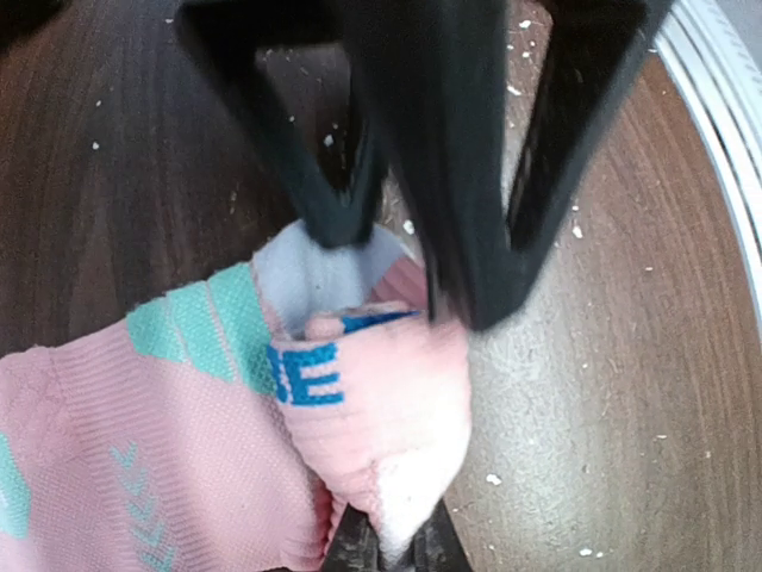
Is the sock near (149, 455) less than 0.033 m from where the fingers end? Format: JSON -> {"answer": false}
